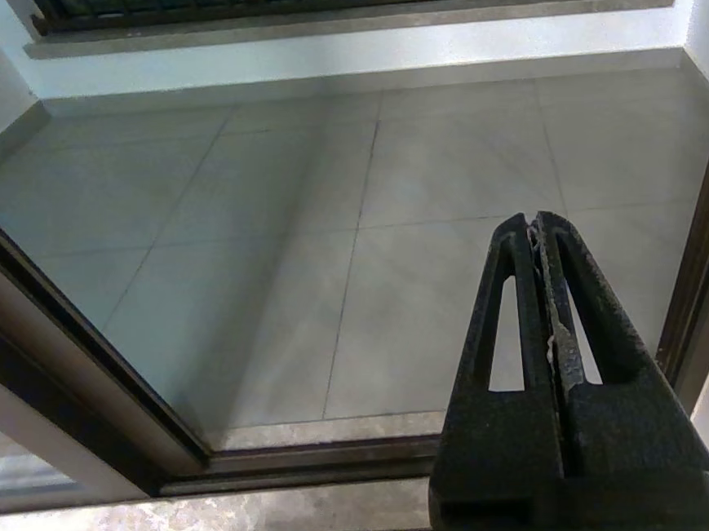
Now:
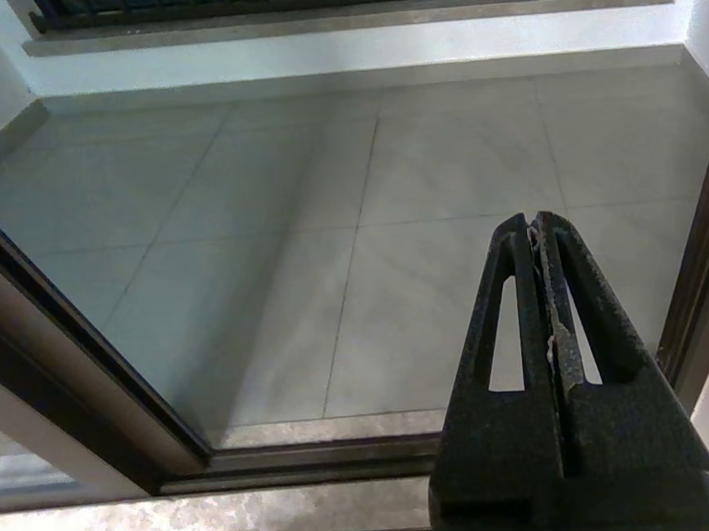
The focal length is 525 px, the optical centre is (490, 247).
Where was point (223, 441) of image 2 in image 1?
[223, 443]
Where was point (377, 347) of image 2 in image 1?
[377, 348]
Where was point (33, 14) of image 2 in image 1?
[34, 16]
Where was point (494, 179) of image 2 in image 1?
[493, 181]
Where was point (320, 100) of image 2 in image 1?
[320, 103]
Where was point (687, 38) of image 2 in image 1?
[686, 42]
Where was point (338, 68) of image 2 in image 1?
[338, 71]
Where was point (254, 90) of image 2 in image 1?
[254, 93]
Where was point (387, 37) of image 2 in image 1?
[387, 40]
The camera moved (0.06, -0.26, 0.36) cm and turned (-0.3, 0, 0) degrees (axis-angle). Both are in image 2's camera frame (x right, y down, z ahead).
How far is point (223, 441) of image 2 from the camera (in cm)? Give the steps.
In image 1: (223, 443)
Lens distortion: small
Without the rotation = (223, 443) rotated by (0.3, 0, 0) degrees = (224, 440)
Disparity in x = 224 − 223 = 1 px, too small to triangulate
Depth ≈ 111.1 cm
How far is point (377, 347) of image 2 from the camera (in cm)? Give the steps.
In image 1: (377, 348)
Lens distortion: small
Without the rotation = (377, 348) rotated by (0.3, 0, 0) degrees = (377, 345)
Disparity in y = 345 − 347 = -2 px, too small to triangulate
Depth ≈ 126.5 cm
